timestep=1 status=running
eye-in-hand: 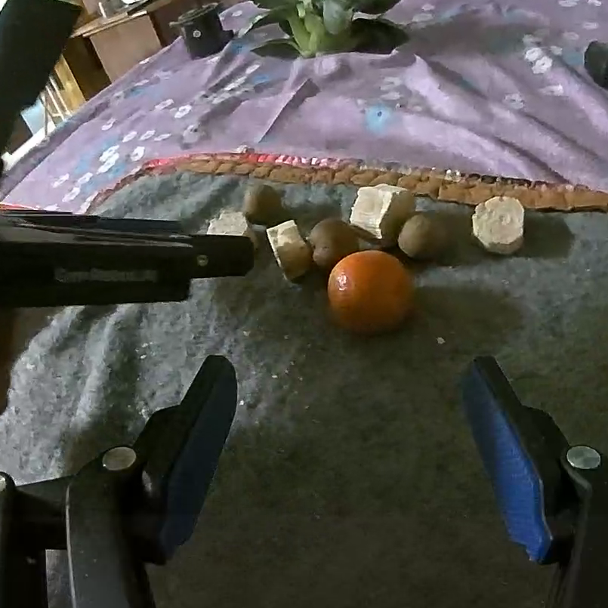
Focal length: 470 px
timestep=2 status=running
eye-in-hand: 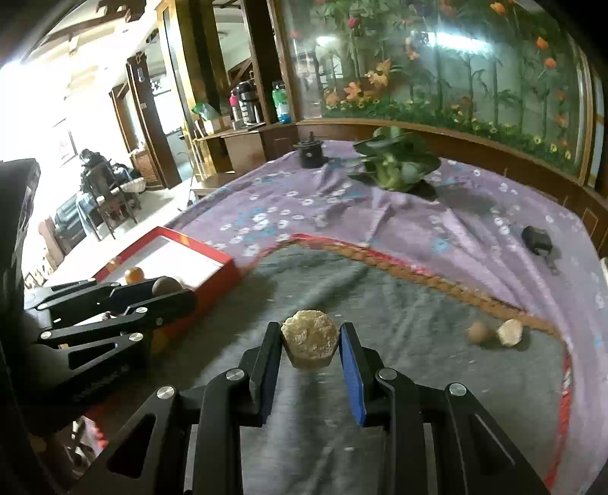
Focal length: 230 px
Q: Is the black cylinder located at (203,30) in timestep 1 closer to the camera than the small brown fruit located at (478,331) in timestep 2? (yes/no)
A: No
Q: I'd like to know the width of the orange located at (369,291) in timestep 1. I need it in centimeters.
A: 3.4
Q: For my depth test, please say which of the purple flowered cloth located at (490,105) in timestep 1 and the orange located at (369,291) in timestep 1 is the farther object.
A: purple flowered cloth
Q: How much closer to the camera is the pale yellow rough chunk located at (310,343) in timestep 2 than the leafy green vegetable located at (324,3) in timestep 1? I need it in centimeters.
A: 26.9
